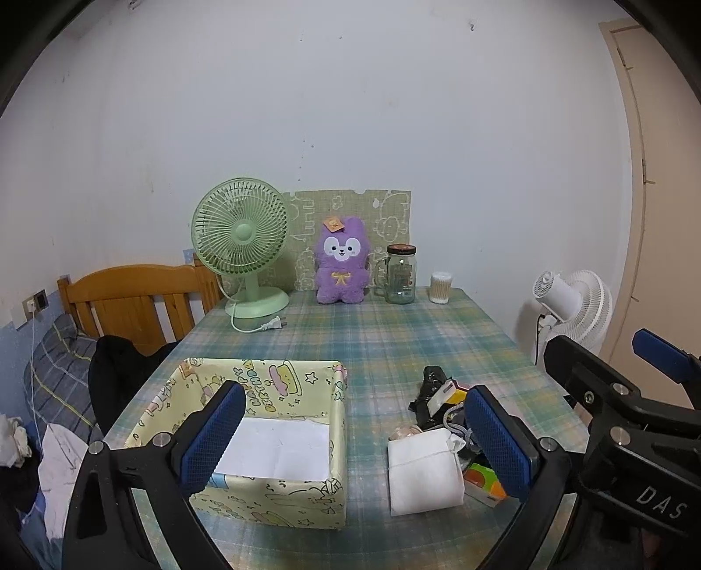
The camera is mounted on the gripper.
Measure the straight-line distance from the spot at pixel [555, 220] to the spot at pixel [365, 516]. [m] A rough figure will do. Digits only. 0.99
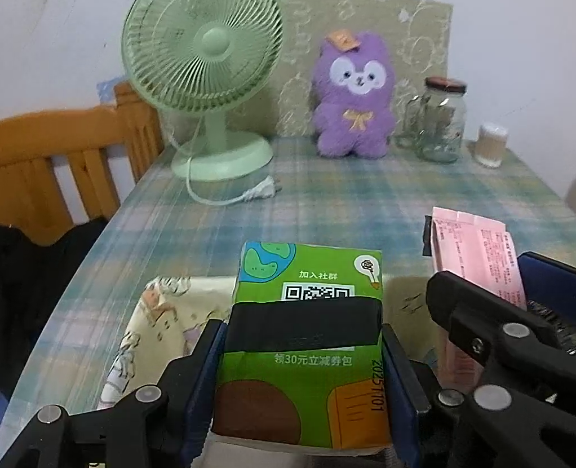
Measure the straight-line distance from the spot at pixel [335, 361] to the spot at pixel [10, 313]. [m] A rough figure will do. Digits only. 0.74
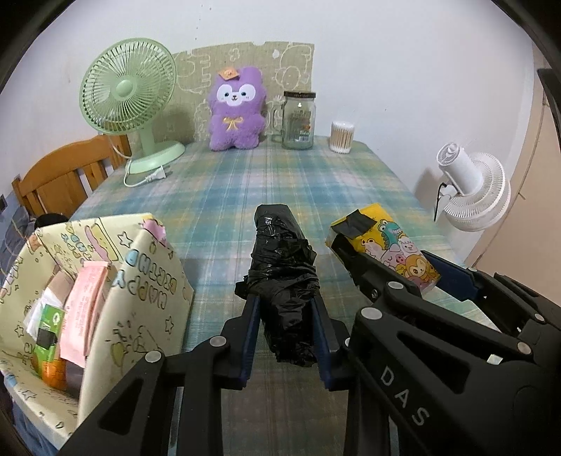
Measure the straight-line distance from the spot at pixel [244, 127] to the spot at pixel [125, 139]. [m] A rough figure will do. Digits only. 0.41
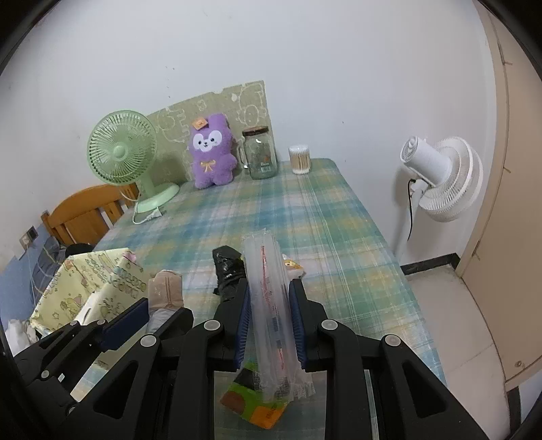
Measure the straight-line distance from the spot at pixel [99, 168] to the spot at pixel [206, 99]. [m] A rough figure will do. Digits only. 0.38
